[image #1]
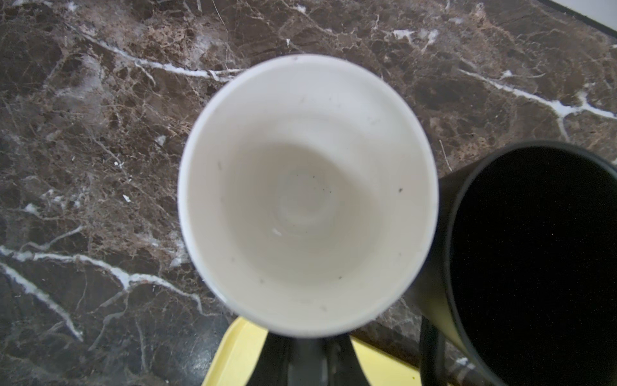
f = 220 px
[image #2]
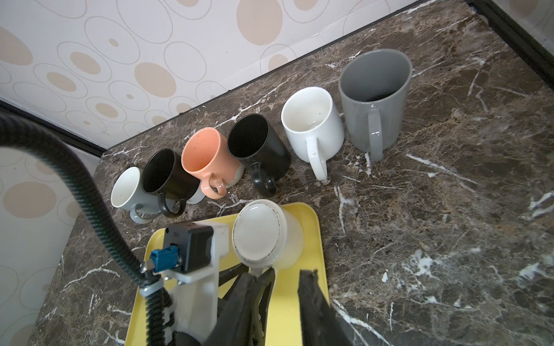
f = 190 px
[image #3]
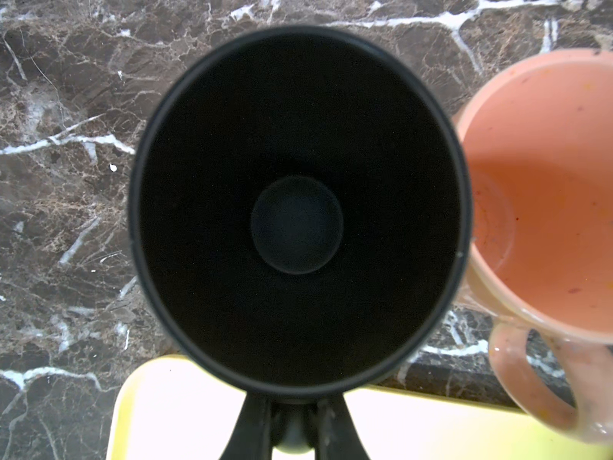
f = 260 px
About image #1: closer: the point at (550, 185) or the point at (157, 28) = The point at (550, 185)
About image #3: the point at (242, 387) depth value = 6.2 centimetres
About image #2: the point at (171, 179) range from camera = 34.9 centimetres
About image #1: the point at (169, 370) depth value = 15.6 centimetres
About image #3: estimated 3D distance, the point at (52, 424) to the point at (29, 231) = 13.0 centimetres
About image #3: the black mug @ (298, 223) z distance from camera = 15.4 centimetres
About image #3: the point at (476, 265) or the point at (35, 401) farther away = The point at (35, 401)
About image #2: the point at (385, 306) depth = 23.5 centimetres
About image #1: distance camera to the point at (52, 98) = 17.6 centimetres
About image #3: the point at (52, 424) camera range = 17.0 centimetres
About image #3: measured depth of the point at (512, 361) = 12.3 centimetres
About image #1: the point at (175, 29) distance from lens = 18.9 centimetres
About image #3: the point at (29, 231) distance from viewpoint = 18.5 centimetres
